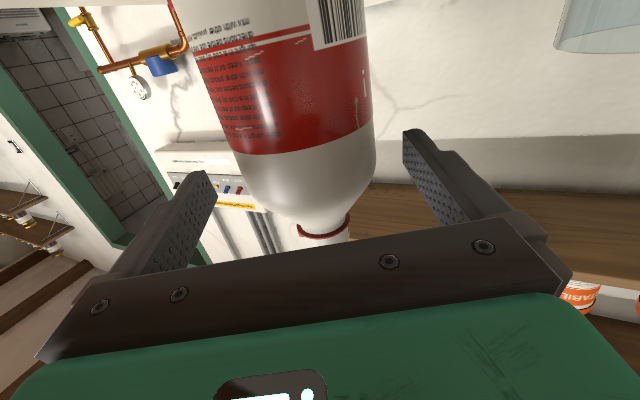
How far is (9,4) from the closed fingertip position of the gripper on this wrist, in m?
0.313

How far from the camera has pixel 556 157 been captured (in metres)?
0.542

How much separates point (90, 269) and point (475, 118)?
3481 millimetres

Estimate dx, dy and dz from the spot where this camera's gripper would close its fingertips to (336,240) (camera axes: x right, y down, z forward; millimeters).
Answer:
(20, 47, 25)

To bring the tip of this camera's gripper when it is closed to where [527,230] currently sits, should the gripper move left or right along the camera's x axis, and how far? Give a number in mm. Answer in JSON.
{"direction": "right", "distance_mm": 66}

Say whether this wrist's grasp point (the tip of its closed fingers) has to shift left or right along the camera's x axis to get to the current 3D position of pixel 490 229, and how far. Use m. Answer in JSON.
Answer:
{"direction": "right", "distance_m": 0.049}

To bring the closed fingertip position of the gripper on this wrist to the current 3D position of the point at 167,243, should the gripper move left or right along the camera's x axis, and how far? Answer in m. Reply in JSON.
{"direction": "left", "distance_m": 0.053}

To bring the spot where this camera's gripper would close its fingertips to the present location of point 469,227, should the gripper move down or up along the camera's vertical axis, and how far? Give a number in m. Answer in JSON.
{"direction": "down", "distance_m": 0.026}

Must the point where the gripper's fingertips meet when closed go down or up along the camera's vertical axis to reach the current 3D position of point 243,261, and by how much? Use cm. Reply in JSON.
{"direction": "down", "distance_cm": 3.5}

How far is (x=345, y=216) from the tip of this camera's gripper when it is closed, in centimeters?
5.0

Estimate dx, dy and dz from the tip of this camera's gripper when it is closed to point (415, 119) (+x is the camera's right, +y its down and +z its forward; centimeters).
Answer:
(23.1, -16.7, 46.2)

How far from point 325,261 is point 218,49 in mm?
87

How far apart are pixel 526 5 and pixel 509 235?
587 millimetres

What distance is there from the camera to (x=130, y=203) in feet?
8.560

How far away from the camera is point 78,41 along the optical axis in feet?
3.028

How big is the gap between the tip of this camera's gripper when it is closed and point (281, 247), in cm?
101.5

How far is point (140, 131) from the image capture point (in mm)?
1074

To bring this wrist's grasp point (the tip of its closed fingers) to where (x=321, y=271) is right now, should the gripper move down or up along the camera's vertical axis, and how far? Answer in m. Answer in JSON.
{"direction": "down", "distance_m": 0.036}

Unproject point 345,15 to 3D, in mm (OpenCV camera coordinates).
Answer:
(10, -69, 99)

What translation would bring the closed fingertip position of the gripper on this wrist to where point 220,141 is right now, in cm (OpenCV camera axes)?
(-33.7, -18.4, 76.6)
